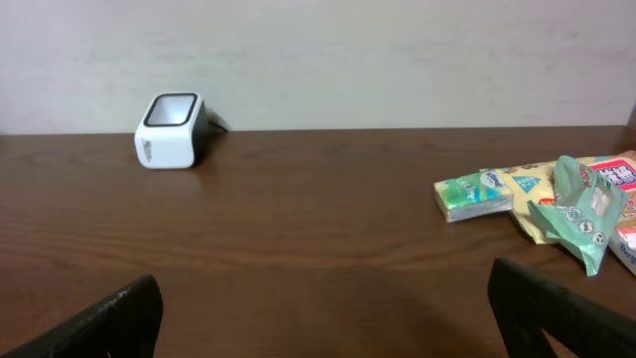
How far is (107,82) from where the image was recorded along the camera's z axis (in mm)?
582

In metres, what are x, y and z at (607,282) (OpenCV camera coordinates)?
(0.270, 0.097, 0.295)

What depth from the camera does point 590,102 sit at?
1.892 feet

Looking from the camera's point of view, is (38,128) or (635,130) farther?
(38,128)

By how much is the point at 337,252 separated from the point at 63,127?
0.629m

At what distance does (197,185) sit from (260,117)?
0.659 ft

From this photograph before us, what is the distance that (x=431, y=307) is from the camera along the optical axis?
10.99 inches

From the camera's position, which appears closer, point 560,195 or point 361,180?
point 560,195

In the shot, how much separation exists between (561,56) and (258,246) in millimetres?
584

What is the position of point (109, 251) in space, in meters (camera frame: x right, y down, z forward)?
(-0.225, 0.080, 0.350)

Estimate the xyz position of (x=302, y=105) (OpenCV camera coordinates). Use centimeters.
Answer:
(-2.3, -13.1, 59.0)

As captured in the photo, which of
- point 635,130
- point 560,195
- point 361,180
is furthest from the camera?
point 635,130

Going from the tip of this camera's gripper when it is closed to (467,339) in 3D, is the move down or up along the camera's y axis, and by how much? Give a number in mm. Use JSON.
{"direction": "down", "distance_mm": 94}

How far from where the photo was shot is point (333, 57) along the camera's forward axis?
0.543 metres

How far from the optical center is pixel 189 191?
446 millimetres

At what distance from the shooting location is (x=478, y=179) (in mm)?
381

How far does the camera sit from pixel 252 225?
1.252 ft

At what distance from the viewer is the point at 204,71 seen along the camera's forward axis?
563 mm

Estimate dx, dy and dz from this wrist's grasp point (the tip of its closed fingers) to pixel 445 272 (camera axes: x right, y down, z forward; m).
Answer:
(0.127, 0.058, 0.217)

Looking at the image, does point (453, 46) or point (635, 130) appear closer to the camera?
point (453, 46)

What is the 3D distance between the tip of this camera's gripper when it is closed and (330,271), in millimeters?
231

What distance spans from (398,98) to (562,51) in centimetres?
27.7

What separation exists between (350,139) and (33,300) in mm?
465

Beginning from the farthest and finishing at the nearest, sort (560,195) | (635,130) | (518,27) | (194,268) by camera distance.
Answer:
(635,130) > (518,27) > (560,195) > (194,268)

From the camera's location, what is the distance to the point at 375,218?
1.268ft

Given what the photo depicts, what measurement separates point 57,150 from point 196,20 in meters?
0.343

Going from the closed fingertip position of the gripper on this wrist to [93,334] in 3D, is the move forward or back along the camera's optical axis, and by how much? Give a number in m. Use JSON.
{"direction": "back", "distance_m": 0.031}
